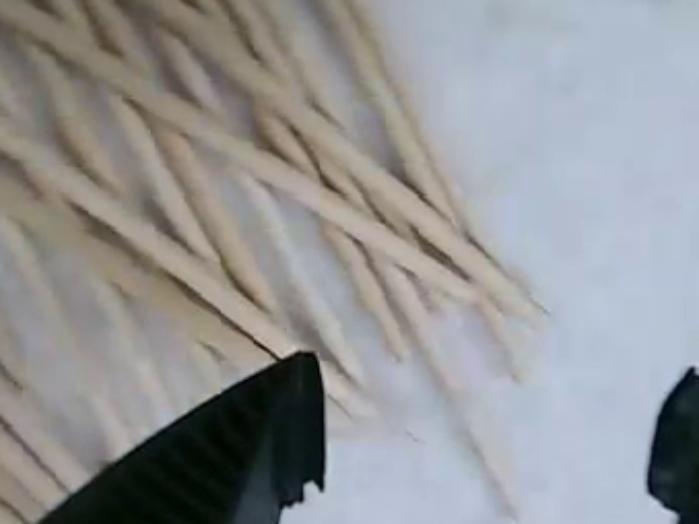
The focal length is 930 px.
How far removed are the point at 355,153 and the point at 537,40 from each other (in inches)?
2.03

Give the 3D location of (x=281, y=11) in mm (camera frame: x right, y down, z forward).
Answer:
(-14, -51, 188)

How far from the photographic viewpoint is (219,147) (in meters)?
0.187

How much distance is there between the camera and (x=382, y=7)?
7.76 inches

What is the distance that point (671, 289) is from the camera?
8.64 inches

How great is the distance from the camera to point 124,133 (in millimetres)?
182

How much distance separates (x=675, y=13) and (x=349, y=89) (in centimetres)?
8.1

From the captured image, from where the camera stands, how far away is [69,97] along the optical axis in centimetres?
17.9

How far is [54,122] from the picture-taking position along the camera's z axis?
0.179 m

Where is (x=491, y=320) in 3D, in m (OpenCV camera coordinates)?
(0.032, 0.013, 0.209)

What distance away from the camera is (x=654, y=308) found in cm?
21.9

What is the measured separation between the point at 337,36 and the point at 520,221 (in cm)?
5.9

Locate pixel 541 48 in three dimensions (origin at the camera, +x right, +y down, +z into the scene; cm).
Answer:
(4.3, -4.8, 20.7)

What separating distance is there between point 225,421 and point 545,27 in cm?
13.1

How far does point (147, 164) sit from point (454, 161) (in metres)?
0.066

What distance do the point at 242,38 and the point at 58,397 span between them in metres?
0.081

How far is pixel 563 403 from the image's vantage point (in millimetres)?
217

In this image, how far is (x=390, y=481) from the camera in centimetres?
21.3
